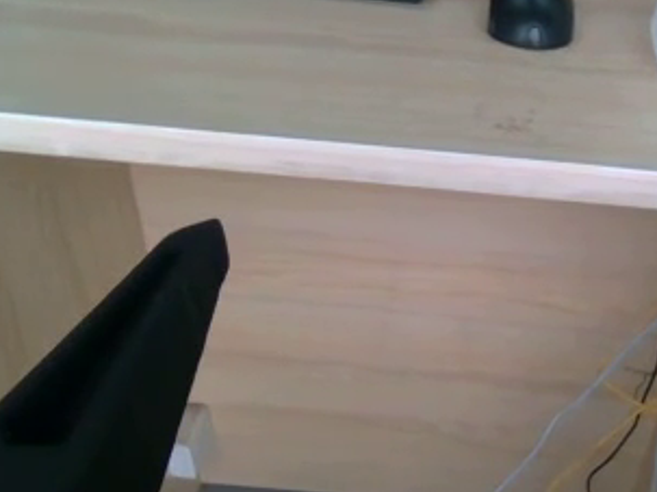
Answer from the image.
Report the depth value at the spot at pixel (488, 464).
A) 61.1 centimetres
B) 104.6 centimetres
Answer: B) 104.6 centimetres
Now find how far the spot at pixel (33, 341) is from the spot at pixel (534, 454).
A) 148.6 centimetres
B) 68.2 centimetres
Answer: B) 68.2 centimetres
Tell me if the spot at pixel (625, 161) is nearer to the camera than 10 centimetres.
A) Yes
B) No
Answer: B) No
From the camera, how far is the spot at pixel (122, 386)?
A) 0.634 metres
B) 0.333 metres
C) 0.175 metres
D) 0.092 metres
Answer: D) 0.092 metres
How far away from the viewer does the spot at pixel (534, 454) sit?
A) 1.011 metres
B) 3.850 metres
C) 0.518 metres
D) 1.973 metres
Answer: A) 1.011 metres
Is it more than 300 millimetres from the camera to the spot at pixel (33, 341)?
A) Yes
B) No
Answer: A) Yes
